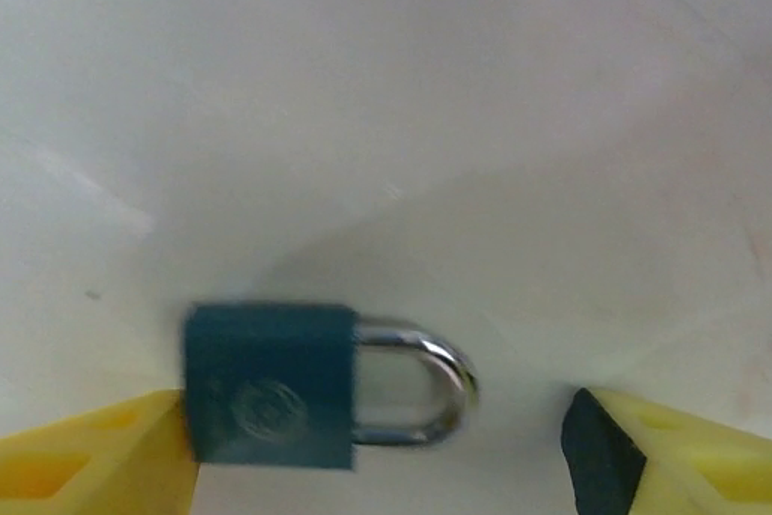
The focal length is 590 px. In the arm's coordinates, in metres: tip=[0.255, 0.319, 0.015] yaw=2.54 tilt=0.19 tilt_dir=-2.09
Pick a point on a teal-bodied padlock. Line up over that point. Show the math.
Teal-bodied padlock: at (273, 388)
Spot straight below the gripper: (388, 421)
Gap right in the image ≈ -0.018 m
Gap up in the image ≈ 0.010 m
Image right, in the arm's axes = (cos(yaw), sin(yaw)) = (cos(2.54), sin(2.54)) = (-0.824, 0.566)
Image up, in the arm's axes = (-sin(yaw), cos(yaw)) = (-0.566, -0.824)
Move = gap right × image right + gap up × image up = -0.018 × (-0.824, 0.566) + 0.010 × (-0.566, -0.824) = (0.009, -0.018) m
New position = tip + move = (0.255, 0.319) + (0.009, -0.018) = (0.264, 0.301) m
Length of the move = √(0.009² + (-0.018)²) = 0.02012 m
Lined up to begin with (within 0.02 m)? 0.02012 ≥ 0.02, so no
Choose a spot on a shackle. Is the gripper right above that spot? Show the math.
Shackle: at (446, 379)
Spot straight below the gripper: (388, 421)
Gap right in the image ≈ 0.009 m
Gap up in the image ≈ 0.008 m
Image right, in the arm's axes = (cos(yaw), sin(yaw)) = (cos(2.54), sin(2.54)) = (-0.824, 0.566)
Image up, in the arm's axes = (-sin(yaw), cos(yaw)) = (-0.566, -0.824)
Move = gap right × image right + gap up × image up = 0.009 × (-0.824, 0.566) + 0.008 × (-0.566, -0.824) = (-0.012, -0.001) m
New position = tip + move = (0.255, 0.319) + (-0.012, -0.001) = (0.243, 0.318) m
Length of the move = √((-0.012)² + (-0.001)²) = 0.012 m
Lined up (within 0.02 m)? 0.012 < 0.02, so yes
